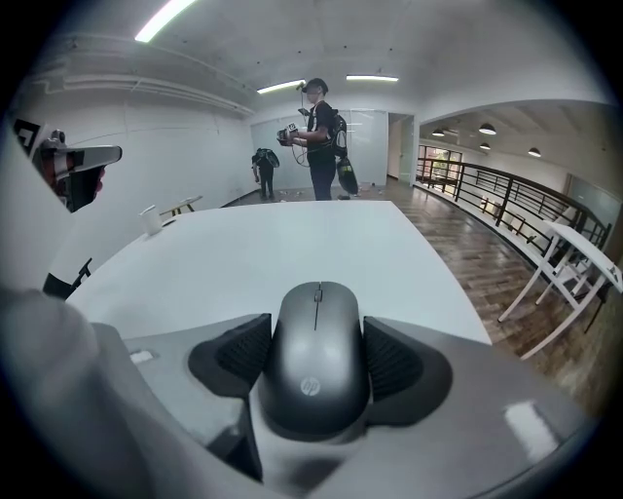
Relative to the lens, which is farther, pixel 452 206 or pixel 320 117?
pixel 452 206

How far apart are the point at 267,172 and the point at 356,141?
8.279 feet

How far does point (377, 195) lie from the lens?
306.2cm

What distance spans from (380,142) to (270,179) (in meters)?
3.105

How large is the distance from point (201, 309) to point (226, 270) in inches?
2.42

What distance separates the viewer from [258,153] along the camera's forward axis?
281.8 cm

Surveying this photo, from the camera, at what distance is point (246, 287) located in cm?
15.0

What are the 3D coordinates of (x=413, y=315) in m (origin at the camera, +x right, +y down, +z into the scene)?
(0.082, 0.059, 0.109)

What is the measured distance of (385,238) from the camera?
0.691 ft

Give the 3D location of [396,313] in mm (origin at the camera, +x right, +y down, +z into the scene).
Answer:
(67, 57, 113)

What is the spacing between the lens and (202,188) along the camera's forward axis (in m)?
2.504

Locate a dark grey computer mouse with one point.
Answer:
[316, 356]

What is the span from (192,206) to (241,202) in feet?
4.338

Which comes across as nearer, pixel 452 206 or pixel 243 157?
pixel 452 206

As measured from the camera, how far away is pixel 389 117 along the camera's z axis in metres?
3.313

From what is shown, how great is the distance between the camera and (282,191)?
4.096 m

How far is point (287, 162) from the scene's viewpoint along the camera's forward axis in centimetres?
395.8

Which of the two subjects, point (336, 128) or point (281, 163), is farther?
point (281, 163)
